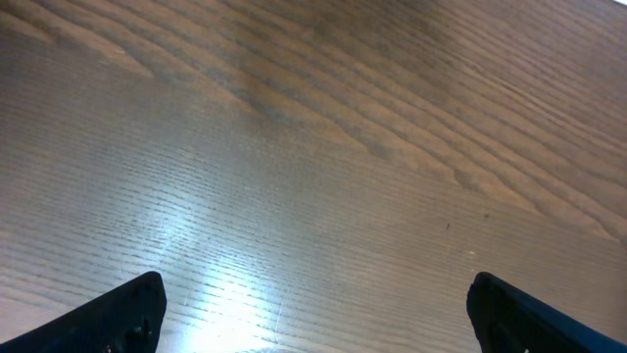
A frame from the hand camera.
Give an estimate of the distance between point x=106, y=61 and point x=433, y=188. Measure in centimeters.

25.8 cm.

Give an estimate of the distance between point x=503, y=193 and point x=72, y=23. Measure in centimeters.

34.8 cm.

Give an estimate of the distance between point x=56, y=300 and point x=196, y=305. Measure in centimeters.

9.8 cm.

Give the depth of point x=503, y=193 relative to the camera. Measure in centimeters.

28.1 cm.

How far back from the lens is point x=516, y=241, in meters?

0.294 m.

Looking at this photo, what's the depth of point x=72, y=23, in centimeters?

19.9 cm.

